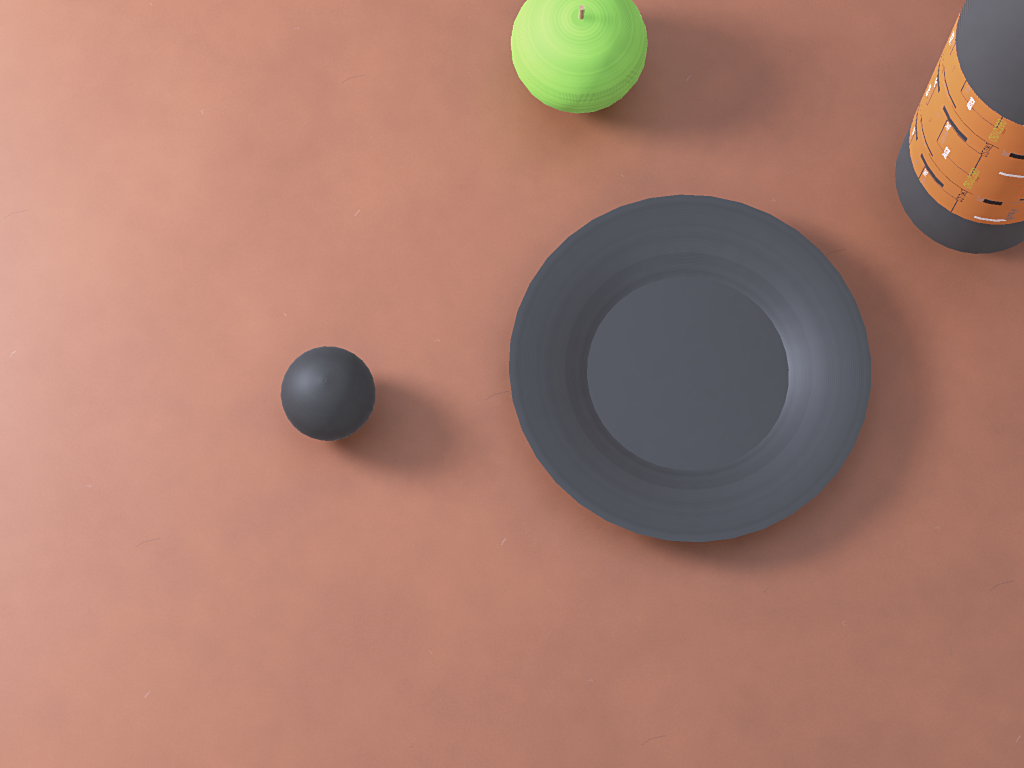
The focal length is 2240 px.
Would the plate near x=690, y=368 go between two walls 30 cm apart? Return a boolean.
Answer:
True
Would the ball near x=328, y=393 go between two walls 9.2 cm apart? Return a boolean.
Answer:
True
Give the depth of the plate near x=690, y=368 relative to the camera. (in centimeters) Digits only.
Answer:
103.2
